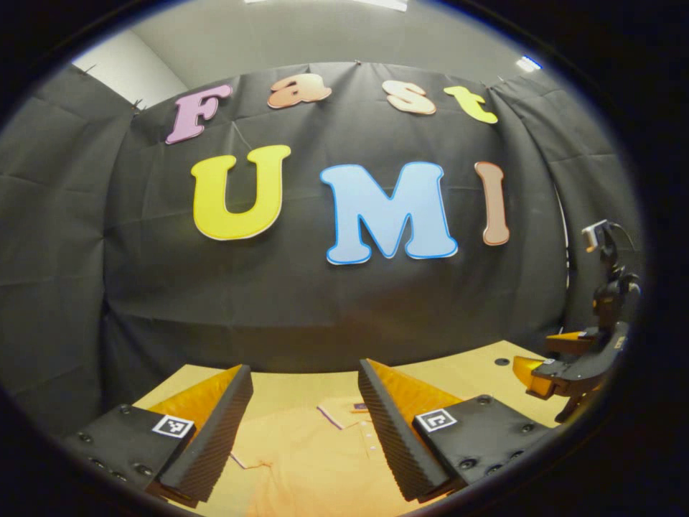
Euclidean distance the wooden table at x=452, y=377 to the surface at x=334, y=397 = 0.339m.
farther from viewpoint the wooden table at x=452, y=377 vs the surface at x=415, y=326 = The surface at x=415, y=326.
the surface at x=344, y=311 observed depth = 0.634m.
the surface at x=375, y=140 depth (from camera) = 0.699m.
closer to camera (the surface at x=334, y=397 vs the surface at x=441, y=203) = The surface at x=334, y=397.
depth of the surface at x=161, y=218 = 0.610m.
